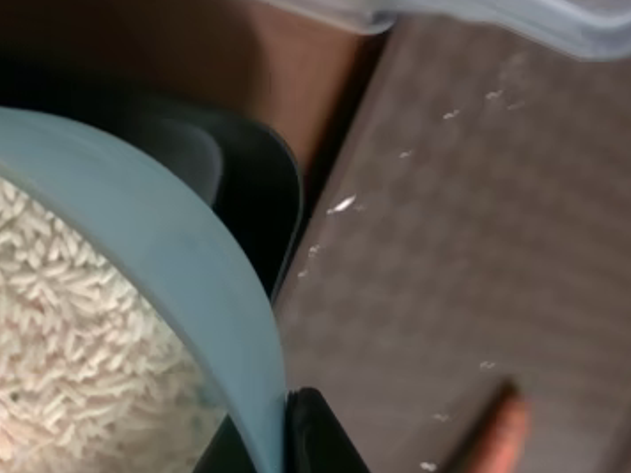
Q: The spot at pixel (412, 284) and the spot at pixel (211, 32): which of them is farther from the lens? Tell me briefly.
A: I think the spot at pixel (412, 284).
Q: distance camera the spot at pixel (568, 264)
Tell me briefly.
A: The spot at pixel (568, 264) sits about 30.5 cm away.
Q: How far into the scene is the spot at pixel (555, 151), counting from the camera? Tell me briefly.
A: About 27.3 cm from the camera.
Q: From the camera's point of view, is the spot at pixel (41, 94) or the spot at pixel (507, 176) farther away? Tell me briefly.
A: It would be the spot at pixel (507, 176).
